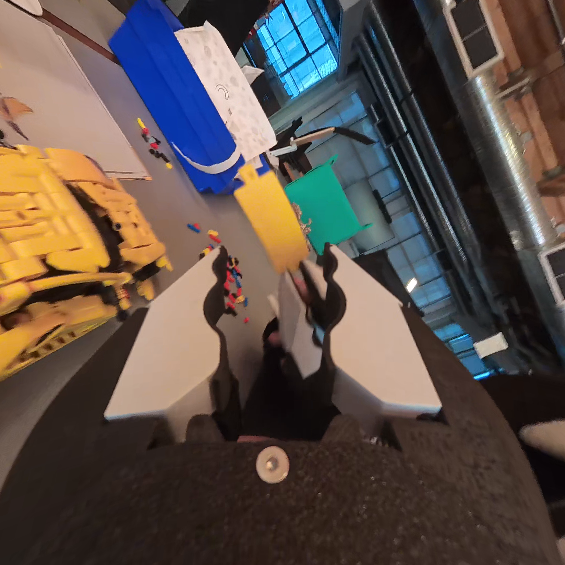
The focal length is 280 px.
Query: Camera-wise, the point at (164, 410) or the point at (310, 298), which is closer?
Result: point at (164, 410)
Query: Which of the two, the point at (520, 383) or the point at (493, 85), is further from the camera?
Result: point at (493, 85)
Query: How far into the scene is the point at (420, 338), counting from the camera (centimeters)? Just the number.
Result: 8.2
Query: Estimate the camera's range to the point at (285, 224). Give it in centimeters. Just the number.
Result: 15.4
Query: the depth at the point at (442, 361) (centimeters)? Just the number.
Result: 7.5
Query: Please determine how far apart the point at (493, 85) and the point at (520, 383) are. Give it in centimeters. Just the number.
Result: 376.5
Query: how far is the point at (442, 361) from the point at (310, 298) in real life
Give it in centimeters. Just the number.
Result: 11.4
